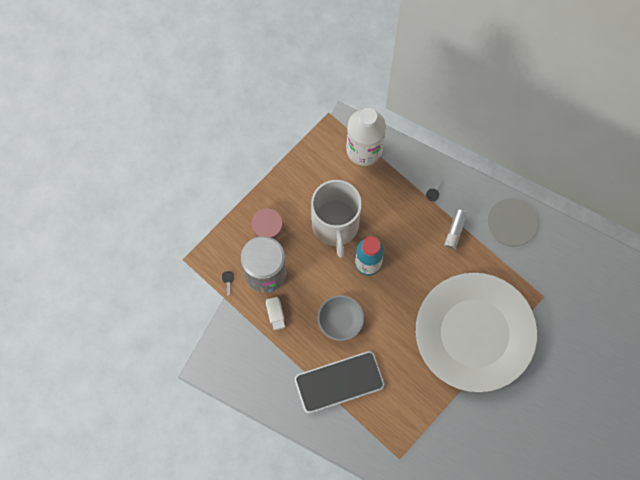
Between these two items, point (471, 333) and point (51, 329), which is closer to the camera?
point (471, 333)

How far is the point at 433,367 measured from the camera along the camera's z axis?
1.935m

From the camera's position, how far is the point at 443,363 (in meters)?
1.943

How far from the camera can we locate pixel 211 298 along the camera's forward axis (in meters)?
2.649

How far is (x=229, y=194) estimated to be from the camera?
272.2 centimetres

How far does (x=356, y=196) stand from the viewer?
1938mm

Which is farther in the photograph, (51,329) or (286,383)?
(51,329)

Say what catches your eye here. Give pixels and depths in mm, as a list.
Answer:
- mug [336,211]: 2028 mm
- cylinder [267,223]: 1998 mm

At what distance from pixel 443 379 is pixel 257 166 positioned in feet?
3.234

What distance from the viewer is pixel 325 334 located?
76.76 inches

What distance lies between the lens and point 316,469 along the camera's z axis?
8.327 ft

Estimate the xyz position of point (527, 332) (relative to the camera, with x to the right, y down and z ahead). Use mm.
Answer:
(361, 161, 1955)

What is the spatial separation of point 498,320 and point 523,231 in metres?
0.172

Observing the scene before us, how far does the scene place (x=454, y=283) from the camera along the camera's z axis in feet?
6.490

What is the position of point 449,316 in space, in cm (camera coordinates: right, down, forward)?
(22.7, 13.4, 197.3)

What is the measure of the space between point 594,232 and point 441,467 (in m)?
0.506

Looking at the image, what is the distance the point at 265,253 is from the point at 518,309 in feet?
1.497

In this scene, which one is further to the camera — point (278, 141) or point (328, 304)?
point (278, 141)
